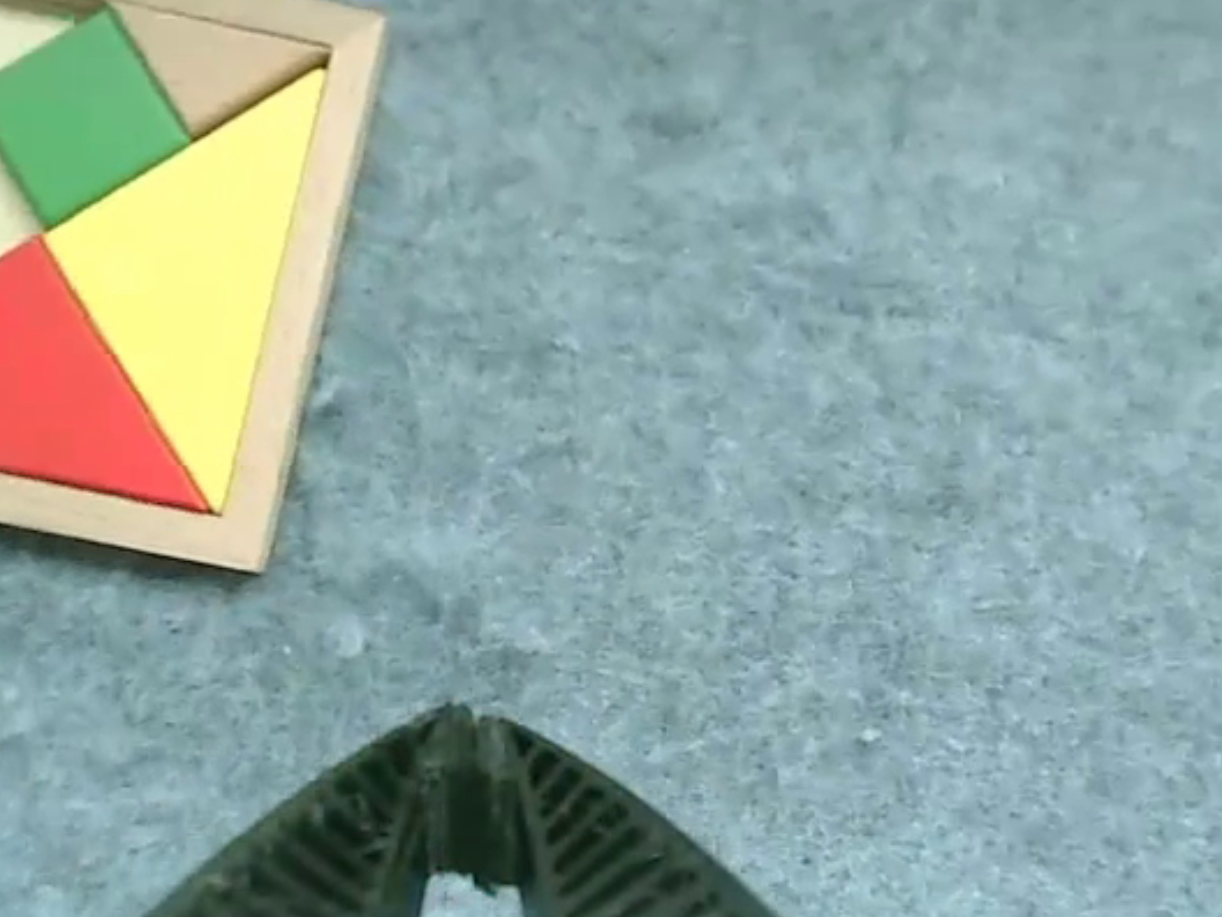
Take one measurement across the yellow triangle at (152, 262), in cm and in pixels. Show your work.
Real size ≈ 4.7 cm
Edge pixels: (48, 238), (273, 291)
Size in pixels = √((273 − 48)² + (291 − 238)²) = 231 px
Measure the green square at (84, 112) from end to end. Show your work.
Real size ≈ 3.5 cm
Edge pixels: (5, 161), (151, 72)
Size in pixels = √((151 − 5)² + (161 − 72)²) = 171 px
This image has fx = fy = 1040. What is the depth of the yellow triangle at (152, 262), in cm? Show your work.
Depth = focal length × real size ÷ size in pixels = 1040 × 4.7 ÷ 231 = 21.2 cm
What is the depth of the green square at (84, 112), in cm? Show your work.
Depth = focal length × real size ÷ size in pixels = 1040 × 3.5 ÷ 171 = 21.3 cm
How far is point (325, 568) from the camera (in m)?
0.22
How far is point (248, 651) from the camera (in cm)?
22.1
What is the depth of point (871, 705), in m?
0.22
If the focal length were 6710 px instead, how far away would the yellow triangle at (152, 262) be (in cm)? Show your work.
Depth = focal length × real size ÷ size in pixels = 6710 × 4.7 ÷ 231 = 136.5 cm
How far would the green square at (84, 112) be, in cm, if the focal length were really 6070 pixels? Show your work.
Depth = focal length × real size ÷ size in pixels = 6070 × 3.5 ÷ 171 = 124.2 cm
